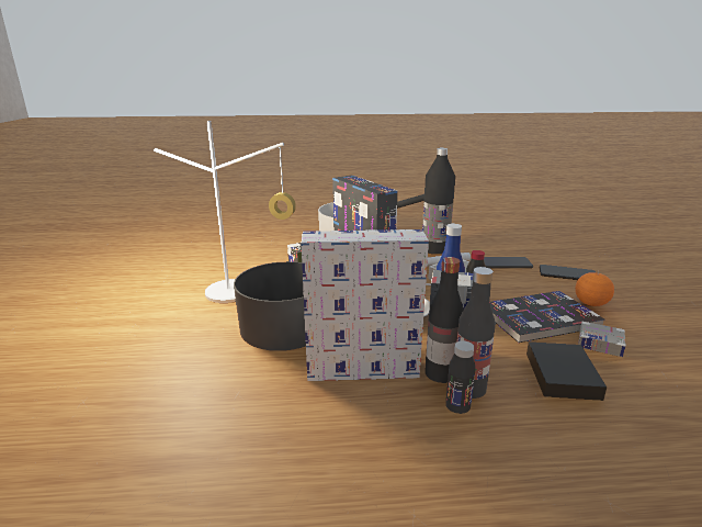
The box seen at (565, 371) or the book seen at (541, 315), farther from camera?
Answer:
book
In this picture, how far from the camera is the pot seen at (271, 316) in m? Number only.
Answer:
0.931
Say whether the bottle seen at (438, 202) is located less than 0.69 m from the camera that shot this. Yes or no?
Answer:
no
